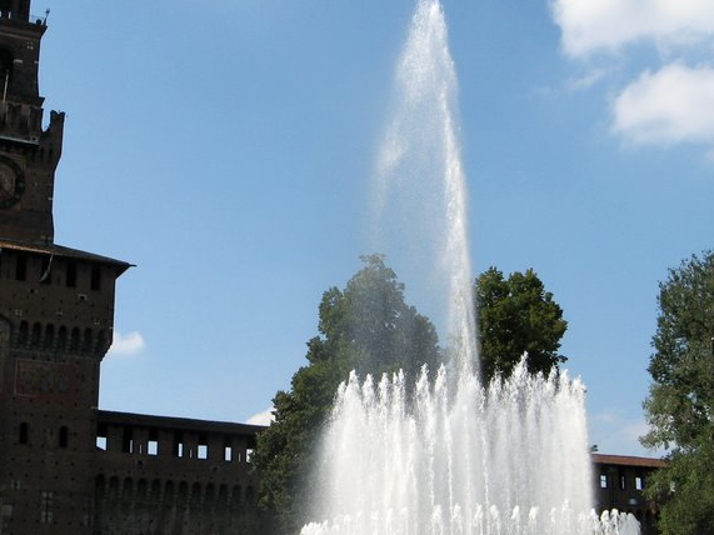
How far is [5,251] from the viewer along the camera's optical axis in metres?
45.2

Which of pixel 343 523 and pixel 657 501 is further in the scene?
pixel 657 501

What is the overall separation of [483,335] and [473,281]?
10.6 metres

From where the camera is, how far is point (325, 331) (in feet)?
129

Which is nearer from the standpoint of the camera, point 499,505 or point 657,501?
point 499,505

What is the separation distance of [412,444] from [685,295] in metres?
15.3

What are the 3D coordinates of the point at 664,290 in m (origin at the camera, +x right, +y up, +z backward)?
(9.03, -0.69, -37.95)

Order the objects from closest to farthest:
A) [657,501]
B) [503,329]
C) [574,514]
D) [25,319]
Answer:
[574,514] → [503,329] → [25,319] → [657,501]

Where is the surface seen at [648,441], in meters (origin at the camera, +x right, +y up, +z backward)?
(8.41, -5.05, -37.22)

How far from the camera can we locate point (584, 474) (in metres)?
24.9

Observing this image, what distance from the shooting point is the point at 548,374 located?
37881 millimetres

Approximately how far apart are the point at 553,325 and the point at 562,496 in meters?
12.9

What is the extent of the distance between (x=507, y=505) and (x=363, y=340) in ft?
46.4

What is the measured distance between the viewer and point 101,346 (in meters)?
46.0

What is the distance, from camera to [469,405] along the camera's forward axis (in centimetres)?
2451

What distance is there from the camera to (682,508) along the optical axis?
34.4 m

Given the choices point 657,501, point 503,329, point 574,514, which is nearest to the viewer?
point 574,514

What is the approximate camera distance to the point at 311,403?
123 feet

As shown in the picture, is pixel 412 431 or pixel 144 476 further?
pixel 144 476

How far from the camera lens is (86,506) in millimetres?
44160

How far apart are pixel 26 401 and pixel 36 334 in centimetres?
246

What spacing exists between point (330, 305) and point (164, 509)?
39.9 ft

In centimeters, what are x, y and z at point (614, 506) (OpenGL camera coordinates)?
(1022, -951, -5103)
